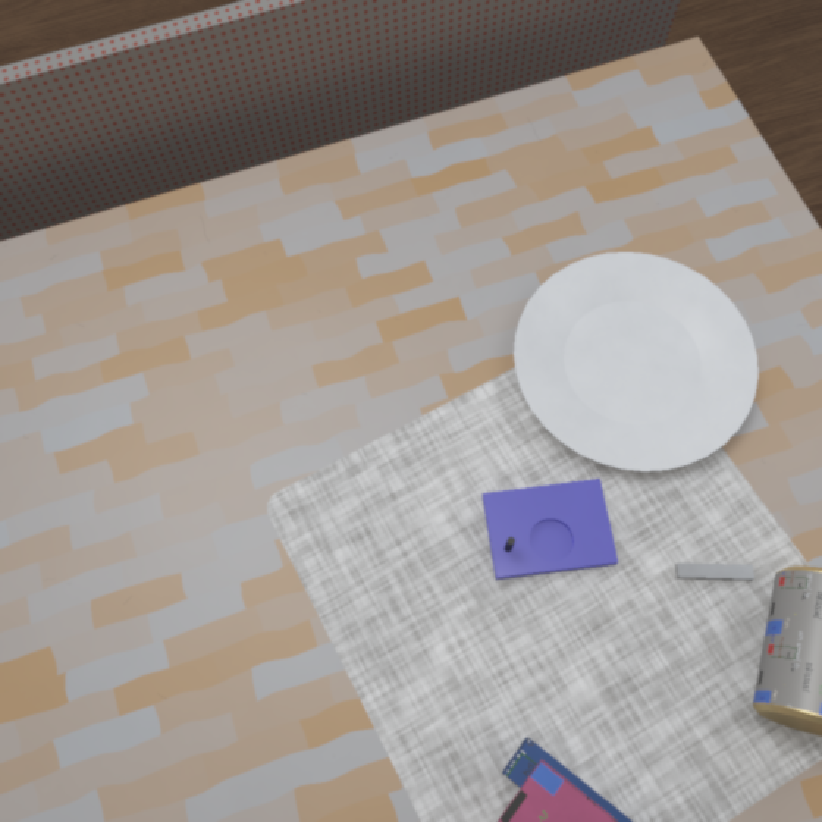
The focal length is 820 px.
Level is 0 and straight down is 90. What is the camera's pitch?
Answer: 68 degrees
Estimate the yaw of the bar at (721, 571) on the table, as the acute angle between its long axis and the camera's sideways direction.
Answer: 2 degrees
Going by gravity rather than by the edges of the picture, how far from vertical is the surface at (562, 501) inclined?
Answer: 90 degrees
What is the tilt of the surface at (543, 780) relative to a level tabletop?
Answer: 17 degrees
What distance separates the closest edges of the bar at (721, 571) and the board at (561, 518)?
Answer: 2 inches
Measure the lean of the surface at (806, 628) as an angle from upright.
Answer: 54 degrees
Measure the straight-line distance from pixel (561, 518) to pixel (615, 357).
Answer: 6 inches
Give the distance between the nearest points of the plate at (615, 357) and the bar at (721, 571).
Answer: 3 inches
